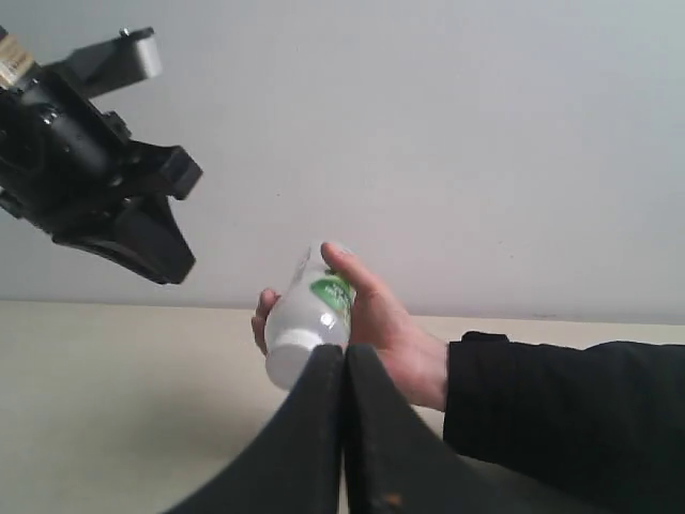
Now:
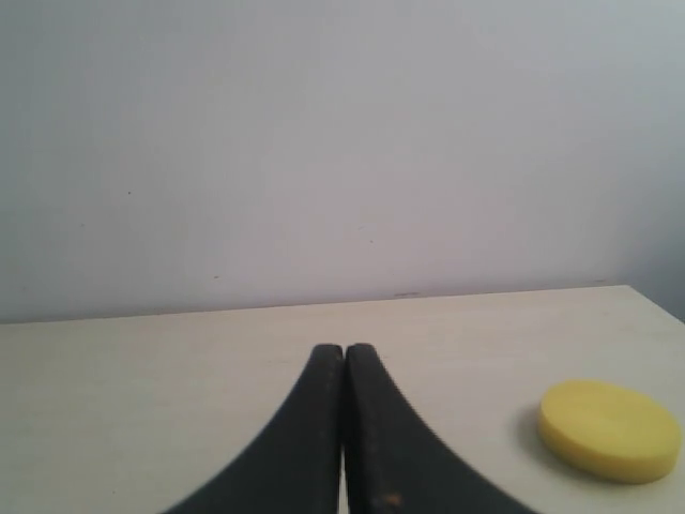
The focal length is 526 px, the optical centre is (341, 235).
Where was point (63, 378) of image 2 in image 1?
[215, 361]
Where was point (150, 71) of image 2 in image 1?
[308, 82]
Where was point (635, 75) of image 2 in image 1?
out of view
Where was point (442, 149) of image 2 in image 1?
[601, 164]
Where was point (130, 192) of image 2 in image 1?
[281, 194]
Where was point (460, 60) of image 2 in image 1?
[630, 69]
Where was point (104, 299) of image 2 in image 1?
[250, 292]
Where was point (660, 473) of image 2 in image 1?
out of view
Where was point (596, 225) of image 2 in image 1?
out of view
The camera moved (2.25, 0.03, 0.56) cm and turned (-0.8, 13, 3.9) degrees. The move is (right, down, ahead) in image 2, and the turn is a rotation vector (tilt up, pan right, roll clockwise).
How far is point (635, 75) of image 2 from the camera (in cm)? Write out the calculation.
Match in image 1: out of view, so can't triangulate
Estimated depth ≈ 67.1 cm
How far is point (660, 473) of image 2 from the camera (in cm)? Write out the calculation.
Match in image 1: out of view, so can't triangulate
Estimated depth ≈ 39.6 cm
